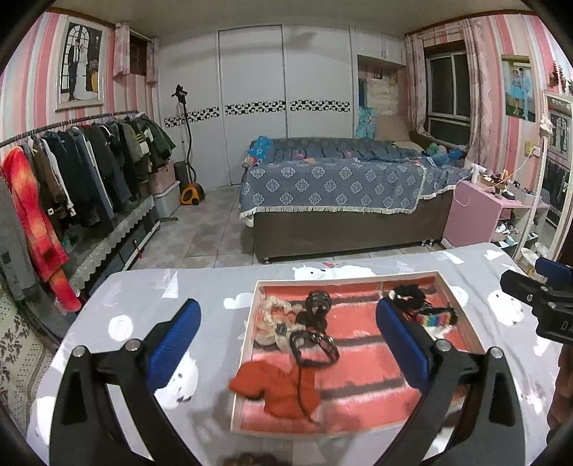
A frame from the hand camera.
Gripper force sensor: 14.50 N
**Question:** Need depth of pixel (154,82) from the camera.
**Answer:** ~2.23 meters

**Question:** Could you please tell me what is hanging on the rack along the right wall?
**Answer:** The rack is actually along the left wall, and it has clothes hanging on it.

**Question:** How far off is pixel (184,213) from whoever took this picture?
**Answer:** ~2.54 meters

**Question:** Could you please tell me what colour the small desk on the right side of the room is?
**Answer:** The small desk on the right is pink.

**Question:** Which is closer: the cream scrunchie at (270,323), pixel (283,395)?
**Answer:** pixel (283,395)

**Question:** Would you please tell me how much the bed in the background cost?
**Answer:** I'm sorry, but I can't tell the bed's price from a photo.

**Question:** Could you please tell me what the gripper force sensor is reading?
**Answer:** The gripper force sensor is reading 14.50 N.

